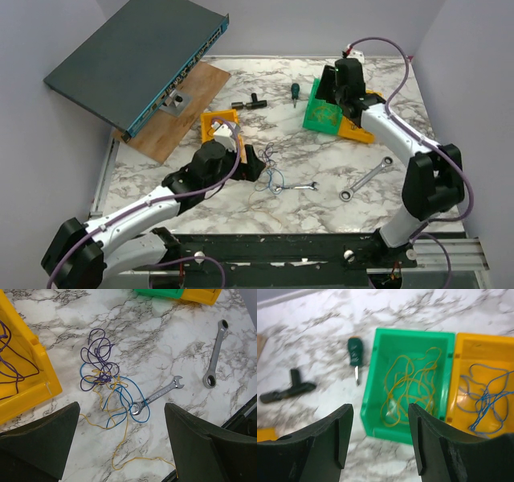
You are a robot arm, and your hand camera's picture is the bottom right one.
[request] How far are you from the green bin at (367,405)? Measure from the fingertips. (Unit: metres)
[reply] It's 0.092 m.
